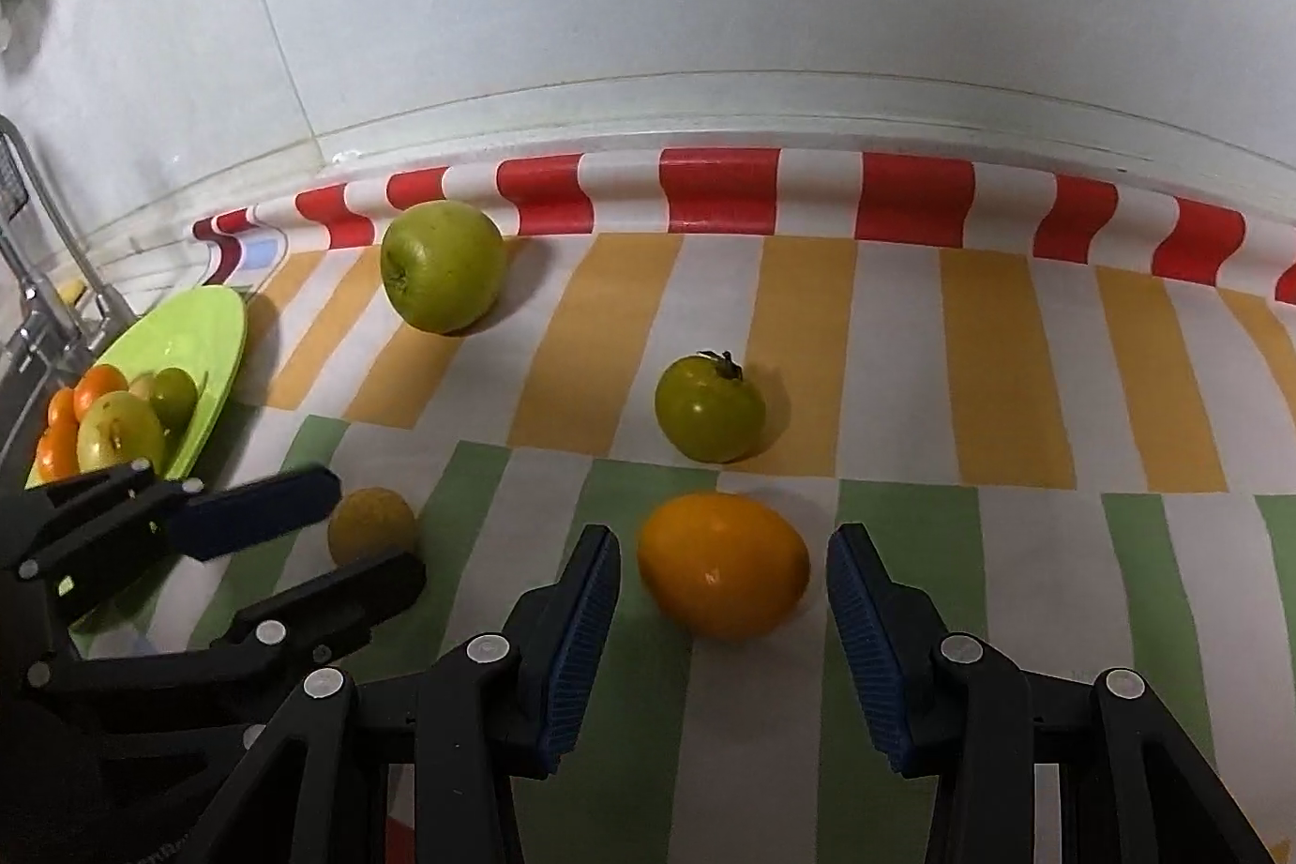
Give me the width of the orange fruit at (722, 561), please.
36 mm
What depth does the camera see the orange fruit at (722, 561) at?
111 mm
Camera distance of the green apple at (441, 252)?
175 mm
